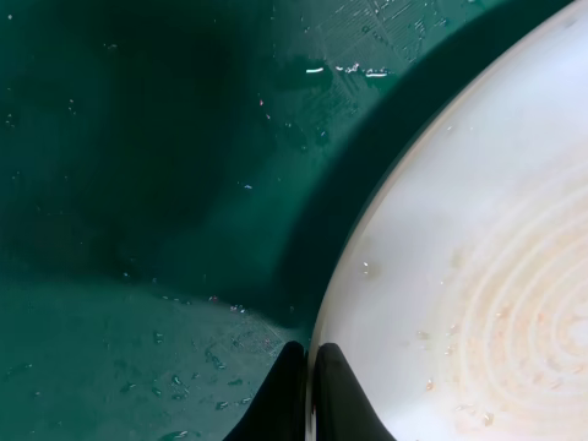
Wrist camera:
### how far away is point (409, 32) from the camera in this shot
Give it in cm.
8.1 cm

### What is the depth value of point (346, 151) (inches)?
3.5 in

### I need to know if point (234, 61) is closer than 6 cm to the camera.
No

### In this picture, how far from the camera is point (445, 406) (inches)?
4.7 in

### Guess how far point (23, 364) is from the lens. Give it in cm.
9.9 cm

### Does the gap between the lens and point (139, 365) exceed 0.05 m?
Yes

